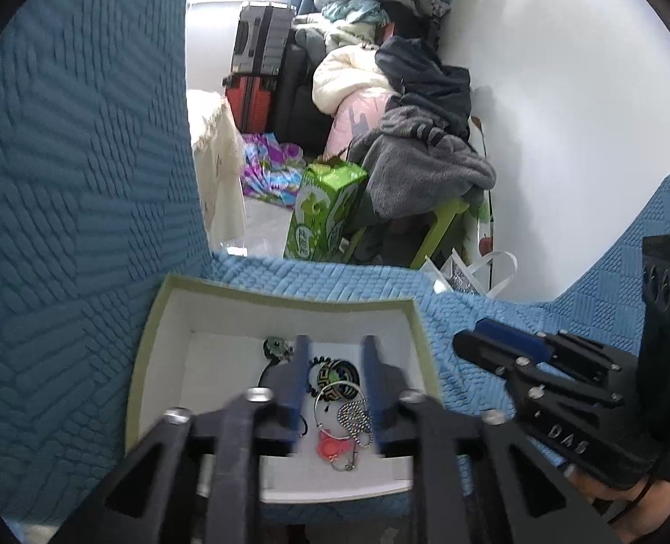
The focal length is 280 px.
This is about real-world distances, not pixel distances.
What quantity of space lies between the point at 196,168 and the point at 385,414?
43.1cm

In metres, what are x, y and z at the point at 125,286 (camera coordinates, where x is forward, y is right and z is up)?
(0.155, -0.151, -0.010)

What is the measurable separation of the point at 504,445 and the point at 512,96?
3.480ft

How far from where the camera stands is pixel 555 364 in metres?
0.131

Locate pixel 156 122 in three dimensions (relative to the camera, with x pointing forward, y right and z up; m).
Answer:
(0.161, -0.143, 0.120)

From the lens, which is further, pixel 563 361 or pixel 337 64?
pixel 337 64

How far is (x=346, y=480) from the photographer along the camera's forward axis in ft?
0.741

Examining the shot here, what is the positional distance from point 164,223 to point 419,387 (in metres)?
0.277

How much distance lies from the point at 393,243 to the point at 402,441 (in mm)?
1092

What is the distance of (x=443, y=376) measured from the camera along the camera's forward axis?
33.2 centimetres

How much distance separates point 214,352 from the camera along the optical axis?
0.931 feet

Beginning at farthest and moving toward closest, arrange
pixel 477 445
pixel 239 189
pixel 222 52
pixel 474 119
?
pixel 222 52 → pixel 474 119 → pixel 239 189 → pixel 477 445

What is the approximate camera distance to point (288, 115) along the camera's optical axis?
118.4cm

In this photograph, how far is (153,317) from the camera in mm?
187

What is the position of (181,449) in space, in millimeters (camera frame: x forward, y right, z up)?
(52, -40, -46)

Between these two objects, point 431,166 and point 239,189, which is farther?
point 239,189

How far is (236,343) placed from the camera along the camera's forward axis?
0.299 meters

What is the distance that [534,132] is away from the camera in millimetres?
606

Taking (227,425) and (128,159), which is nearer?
(227,425)

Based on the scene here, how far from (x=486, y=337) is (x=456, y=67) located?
111.4 cm

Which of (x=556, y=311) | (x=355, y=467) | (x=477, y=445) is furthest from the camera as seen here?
(x=556, y=311)

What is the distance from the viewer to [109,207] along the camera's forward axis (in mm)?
129

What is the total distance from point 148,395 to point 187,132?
9.51 inches
